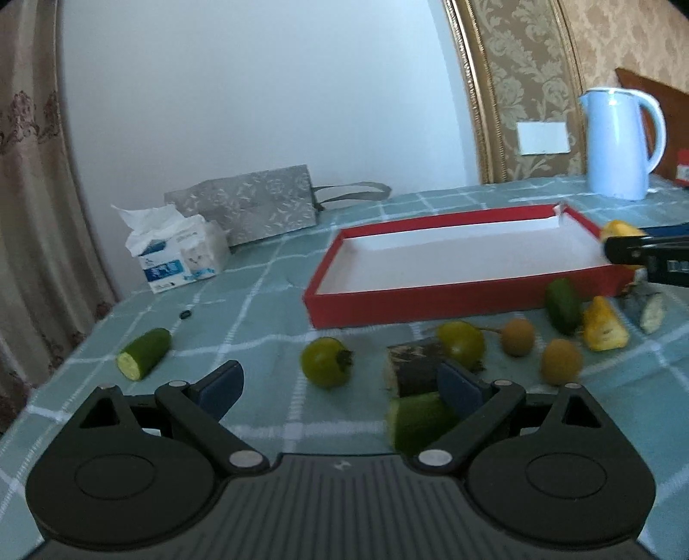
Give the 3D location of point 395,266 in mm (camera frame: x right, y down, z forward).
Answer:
(61, -24, 367)

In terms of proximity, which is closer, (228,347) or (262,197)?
(228,347)

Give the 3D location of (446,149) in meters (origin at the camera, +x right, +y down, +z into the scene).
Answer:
(0.282, -0.374, 0.787)

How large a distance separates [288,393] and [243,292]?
208 millimetres

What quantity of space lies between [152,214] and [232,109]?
0.483 m

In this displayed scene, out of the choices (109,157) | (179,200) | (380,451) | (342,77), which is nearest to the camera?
(380,451)

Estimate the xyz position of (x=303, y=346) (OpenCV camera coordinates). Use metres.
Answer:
(-0.032, 0.050, 0.268)

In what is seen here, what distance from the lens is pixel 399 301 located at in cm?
25.5

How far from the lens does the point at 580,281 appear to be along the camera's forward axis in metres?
0.213

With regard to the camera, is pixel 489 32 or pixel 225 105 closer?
pixel 489 32

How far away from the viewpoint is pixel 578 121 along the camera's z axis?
64.1 cm

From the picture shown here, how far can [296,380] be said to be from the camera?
0.756 feet

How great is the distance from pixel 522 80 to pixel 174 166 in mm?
1000

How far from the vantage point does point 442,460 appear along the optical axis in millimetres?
59

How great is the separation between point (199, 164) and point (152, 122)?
218mm

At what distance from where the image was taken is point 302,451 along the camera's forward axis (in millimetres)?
169

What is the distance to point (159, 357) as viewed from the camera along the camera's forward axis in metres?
0.285

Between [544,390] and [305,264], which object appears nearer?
[544,390]

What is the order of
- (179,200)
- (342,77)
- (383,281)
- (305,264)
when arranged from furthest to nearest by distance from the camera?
(342,77) > (179,200) > (305,264) > (383,281)

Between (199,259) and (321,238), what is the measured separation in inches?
7.85

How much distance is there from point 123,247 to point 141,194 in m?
0.206

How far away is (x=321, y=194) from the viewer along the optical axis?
67.1cm

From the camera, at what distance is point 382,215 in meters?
0.573
